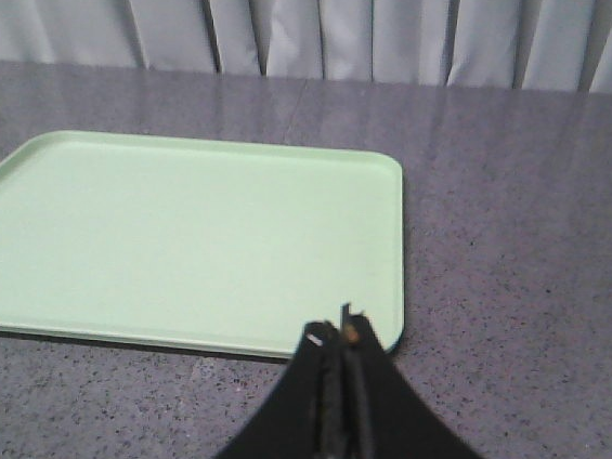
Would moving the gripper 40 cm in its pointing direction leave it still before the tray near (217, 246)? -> no
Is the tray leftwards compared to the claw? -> yes
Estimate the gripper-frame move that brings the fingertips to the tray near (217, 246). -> 9.3 cm left, then 10.0 cm down, then 28.6 cm forward
